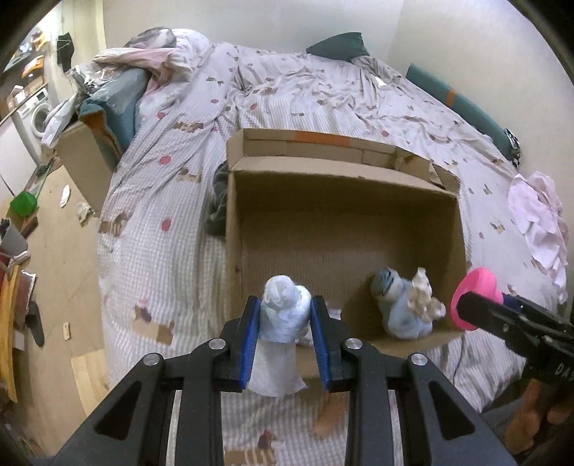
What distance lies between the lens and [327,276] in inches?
11.34

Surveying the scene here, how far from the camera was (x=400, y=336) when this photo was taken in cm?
22.3

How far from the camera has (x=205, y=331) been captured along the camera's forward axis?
248 millimetres

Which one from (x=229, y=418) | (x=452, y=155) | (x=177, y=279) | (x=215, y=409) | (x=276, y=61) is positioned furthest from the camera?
(x=276, y=61)

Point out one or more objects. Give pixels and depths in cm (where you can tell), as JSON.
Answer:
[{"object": "patterned grey duvet", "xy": [161, 186], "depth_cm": 36.6}, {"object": "dark cloth", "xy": [216, 204], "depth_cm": 31.5}, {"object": "open cardboard box", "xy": [358, 186], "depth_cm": 21.9}, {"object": "washing machine", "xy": [36, 118]}, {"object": "pink-white garment", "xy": [539, 222]}]

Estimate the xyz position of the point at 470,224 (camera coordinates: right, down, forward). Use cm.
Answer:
(44.4, -4.7, 38.8)

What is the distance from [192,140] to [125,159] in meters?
0.16

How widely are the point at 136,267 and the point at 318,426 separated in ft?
1.10

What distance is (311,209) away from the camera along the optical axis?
29.5 centimetres

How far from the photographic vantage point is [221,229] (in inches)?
12.36

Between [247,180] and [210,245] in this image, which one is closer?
[247,180]

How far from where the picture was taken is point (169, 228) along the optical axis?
12.48 inches

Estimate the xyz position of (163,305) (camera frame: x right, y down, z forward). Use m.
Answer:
(-0.164, 0.083, 0.258)

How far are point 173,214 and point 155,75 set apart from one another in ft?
1.43

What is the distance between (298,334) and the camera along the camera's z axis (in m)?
0.11

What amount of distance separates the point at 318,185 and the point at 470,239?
0.40 m

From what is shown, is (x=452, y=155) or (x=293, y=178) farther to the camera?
(x=452, y=155)

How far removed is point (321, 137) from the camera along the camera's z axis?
34.8 centimetres
